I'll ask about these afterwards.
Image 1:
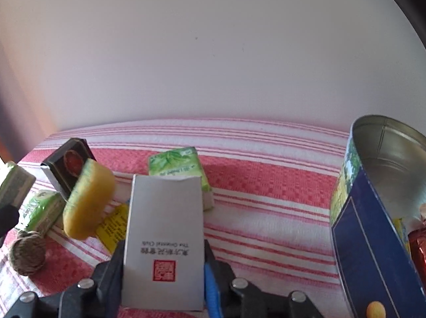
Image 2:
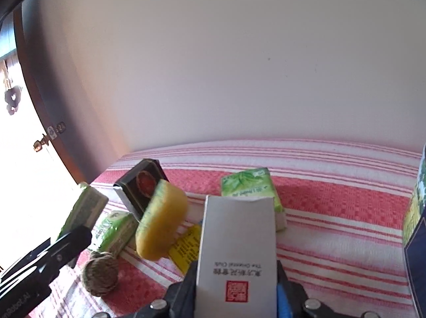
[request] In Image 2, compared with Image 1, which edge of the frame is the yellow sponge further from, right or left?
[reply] Left
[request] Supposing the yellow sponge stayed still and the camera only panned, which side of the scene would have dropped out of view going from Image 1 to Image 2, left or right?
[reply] Right
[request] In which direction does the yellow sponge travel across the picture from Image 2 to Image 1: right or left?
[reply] Left
